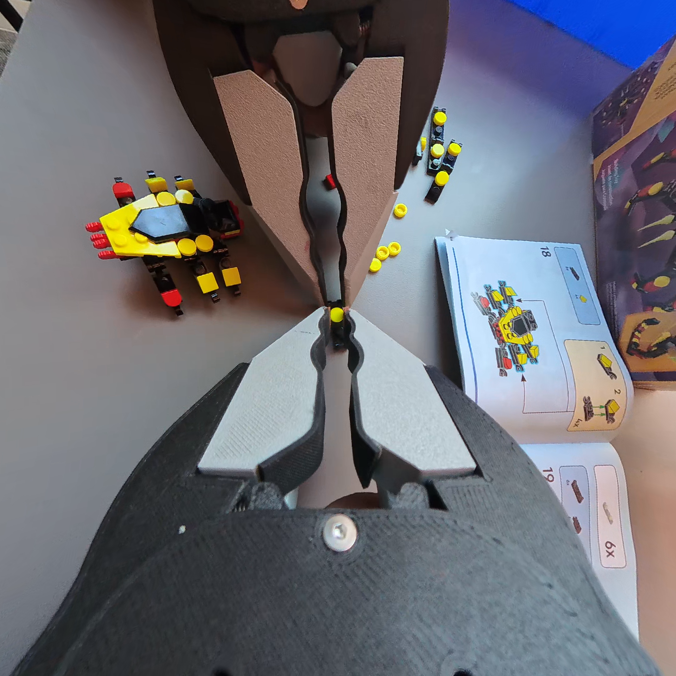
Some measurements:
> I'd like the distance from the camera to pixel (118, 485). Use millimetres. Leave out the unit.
139
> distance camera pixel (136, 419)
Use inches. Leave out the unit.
5.7
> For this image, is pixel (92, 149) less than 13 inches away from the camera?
Yes
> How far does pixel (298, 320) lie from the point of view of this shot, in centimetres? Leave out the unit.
16.2
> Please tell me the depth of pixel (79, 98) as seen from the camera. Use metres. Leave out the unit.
0.165
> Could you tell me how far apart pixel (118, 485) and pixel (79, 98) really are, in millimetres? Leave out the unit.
217
